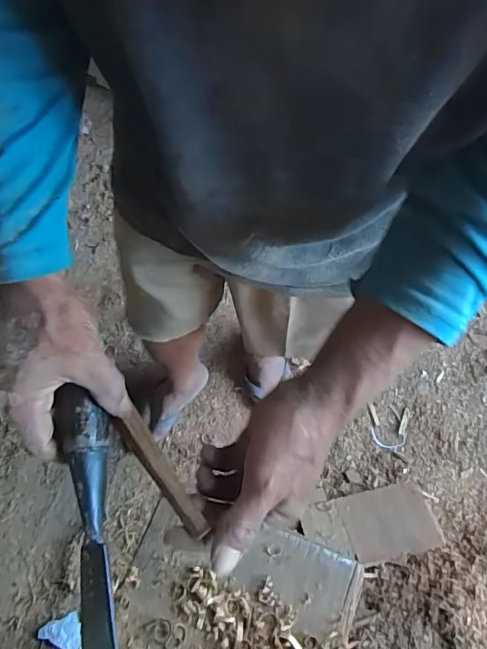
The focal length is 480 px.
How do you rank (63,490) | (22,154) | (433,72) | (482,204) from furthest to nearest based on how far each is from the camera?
(63,490) → (22,154) → (482,204) → (433,72)

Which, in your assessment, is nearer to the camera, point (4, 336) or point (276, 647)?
point (4, 336)

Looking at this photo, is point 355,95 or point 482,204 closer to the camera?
point 355,95

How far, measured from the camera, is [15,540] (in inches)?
42.16

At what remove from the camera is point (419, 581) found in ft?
3.165

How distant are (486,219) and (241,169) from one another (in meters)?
0.163

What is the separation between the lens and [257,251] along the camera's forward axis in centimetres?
45.5

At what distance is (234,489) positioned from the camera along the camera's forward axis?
39.2 centimetres

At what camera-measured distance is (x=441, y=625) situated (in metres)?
0.901

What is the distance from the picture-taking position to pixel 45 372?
0.334 m

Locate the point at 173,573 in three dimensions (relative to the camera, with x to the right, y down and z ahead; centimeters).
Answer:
(-6.4, 22.7, 44.6)

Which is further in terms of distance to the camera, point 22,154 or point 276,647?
point 276,647

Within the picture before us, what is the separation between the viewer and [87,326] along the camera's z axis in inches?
13.86

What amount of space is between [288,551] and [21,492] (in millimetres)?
862

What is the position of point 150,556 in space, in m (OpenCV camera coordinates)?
(-0.086, 0.214, 0.449)

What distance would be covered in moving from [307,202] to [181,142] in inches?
4.03

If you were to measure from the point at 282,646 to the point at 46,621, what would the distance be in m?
0.806

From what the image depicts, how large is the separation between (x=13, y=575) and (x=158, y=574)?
0.793 m

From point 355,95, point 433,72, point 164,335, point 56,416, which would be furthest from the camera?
point 164,335

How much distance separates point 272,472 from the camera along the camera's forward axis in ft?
1.022

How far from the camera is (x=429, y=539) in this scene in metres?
1.014

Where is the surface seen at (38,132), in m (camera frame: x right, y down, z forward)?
(-0.141, -0.133, 0.328)

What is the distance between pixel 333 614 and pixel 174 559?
15.3cm
